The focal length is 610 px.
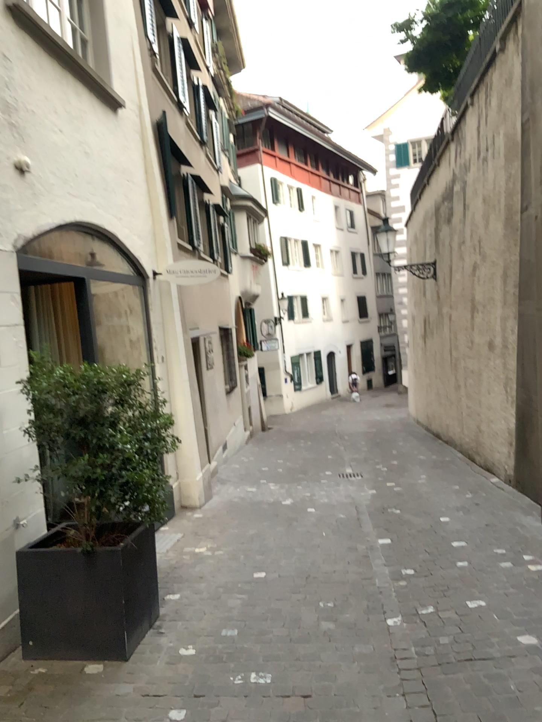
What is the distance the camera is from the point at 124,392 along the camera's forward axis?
360cm

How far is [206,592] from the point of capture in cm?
411

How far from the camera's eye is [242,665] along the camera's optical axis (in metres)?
3.11

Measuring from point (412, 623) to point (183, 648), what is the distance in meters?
1.30

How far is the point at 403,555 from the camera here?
464 cm

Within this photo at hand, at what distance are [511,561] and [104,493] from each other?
2.89 m

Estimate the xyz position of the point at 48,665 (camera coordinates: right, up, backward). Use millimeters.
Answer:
(-1197, -1640, -3236)

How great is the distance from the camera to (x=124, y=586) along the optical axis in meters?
3.40

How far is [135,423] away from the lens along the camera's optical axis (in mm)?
3543

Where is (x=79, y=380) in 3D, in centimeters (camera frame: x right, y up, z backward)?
(-104, -12, -326)

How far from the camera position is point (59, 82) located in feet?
15.5

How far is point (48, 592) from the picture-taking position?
3.31m

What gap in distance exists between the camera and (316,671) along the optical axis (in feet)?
9.91

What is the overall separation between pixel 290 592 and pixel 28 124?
361cm

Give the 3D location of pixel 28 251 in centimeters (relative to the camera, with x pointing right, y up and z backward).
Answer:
(-162, 72, -402)

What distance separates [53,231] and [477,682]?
384 cm
